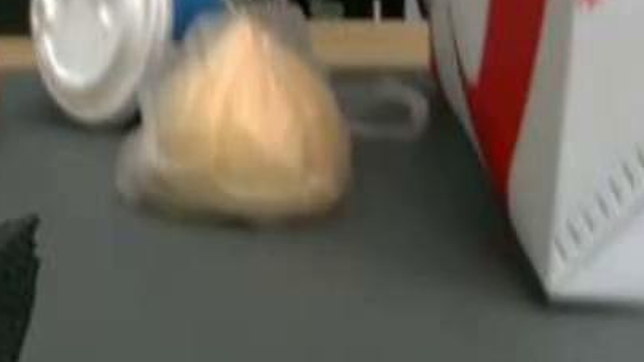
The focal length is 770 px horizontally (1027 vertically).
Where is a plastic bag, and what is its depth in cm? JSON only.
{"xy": [241, 139], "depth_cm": 27.7}
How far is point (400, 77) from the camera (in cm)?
51.4
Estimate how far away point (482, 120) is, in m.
0.280
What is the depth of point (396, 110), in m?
0.429
